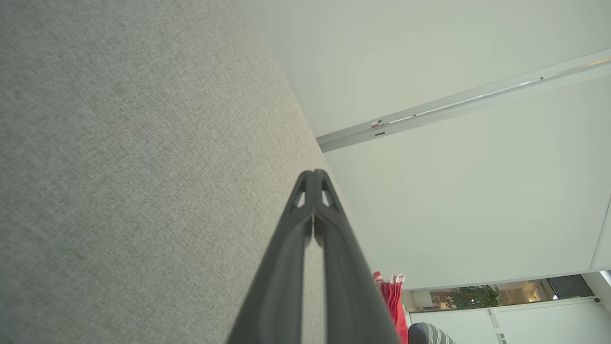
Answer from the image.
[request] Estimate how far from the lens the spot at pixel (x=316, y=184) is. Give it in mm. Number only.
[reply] 89
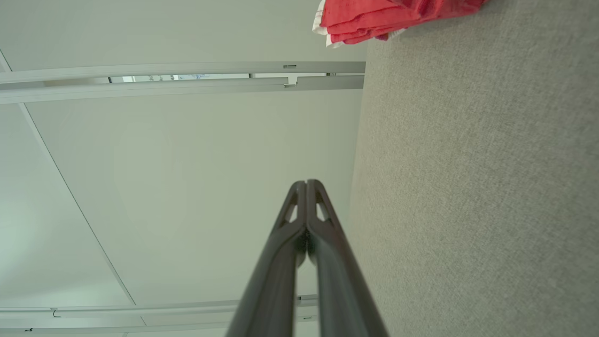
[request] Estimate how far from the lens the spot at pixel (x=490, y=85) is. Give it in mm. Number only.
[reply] 166
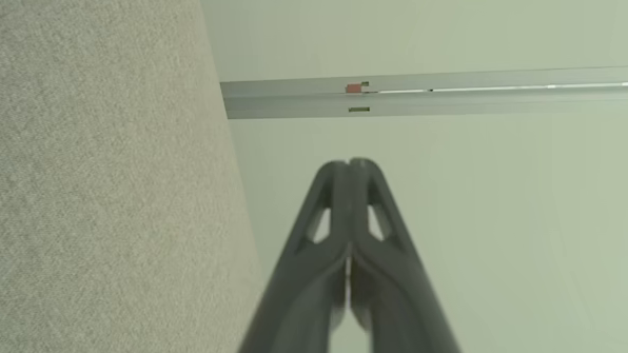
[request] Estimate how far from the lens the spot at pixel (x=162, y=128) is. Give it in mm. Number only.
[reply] 341
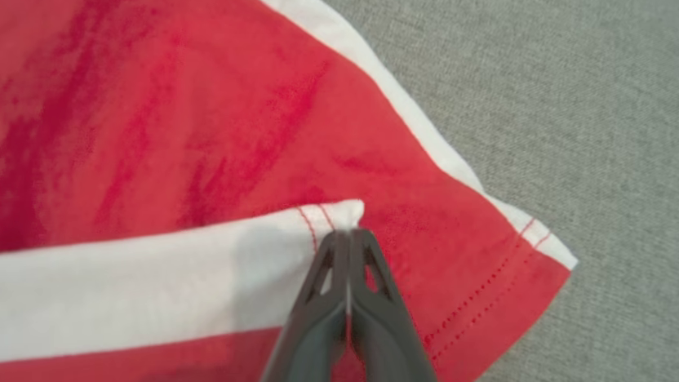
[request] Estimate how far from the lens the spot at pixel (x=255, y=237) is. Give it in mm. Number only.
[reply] 99
